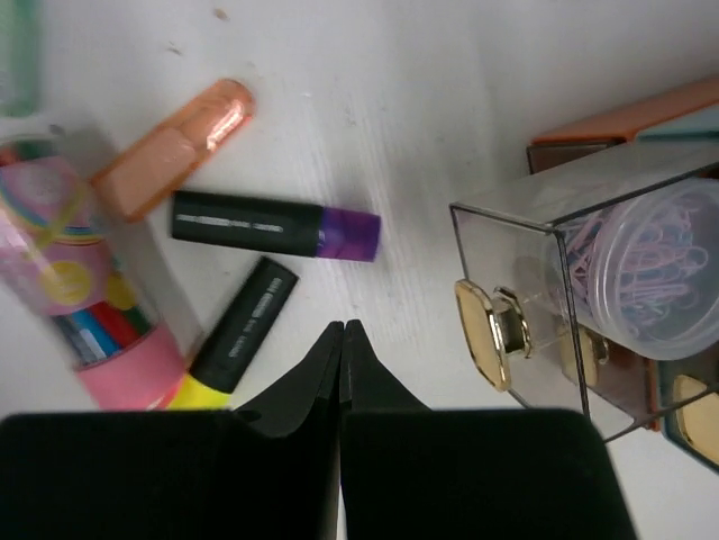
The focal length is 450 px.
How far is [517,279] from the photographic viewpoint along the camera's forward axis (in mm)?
151

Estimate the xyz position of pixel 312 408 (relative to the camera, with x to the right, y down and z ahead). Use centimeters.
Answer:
(-0.9, 2.4, 7.7)

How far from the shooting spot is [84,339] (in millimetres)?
186

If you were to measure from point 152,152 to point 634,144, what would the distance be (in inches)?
8.29

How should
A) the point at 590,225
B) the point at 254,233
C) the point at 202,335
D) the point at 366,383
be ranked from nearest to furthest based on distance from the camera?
the point at 366,383, the point at 590,225, the point at 254,233, the point at 202,335

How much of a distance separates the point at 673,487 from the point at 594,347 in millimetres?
223

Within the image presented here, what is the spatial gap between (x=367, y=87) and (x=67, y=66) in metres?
0.14

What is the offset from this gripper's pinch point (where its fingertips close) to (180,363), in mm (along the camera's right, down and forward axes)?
(-84, 25, 68)

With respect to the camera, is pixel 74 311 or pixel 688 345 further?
pixel 74 311

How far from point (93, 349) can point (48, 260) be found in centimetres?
4.1

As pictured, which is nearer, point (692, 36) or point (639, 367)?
point (639, 367)

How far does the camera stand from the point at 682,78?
275 mm

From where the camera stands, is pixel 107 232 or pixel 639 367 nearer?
pixel 107 232

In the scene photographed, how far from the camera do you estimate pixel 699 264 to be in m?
0.15

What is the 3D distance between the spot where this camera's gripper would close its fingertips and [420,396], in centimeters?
15.4

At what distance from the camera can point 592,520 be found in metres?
0.03

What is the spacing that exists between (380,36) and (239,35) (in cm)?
7.0

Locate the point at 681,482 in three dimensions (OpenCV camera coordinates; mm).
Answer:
(269, 175, 369)

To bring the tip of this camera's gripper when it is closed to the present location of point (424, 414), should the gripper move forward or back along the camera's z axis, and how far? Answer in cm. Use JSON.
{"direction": "back", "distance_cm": 11.5}

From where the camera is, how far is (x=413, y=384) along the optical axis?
0.921ft

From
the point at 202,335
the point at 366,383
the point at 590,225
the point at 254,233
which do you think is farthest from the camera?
the point at 202,335

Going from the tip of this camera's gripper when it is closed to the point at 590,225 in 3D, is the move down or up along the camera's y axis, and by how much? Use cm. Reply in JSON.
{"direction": "up", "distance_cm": 3.5}

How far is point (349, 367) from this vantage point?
0.10 m

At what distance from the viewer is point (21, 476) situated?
1.23 inches

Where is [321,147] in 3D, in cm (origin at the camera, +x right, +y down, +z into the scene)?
(-2.1, -6.5, 23.2)

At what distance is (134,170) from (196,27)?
72 mm

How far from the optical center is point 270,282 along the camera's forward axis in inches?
9.07
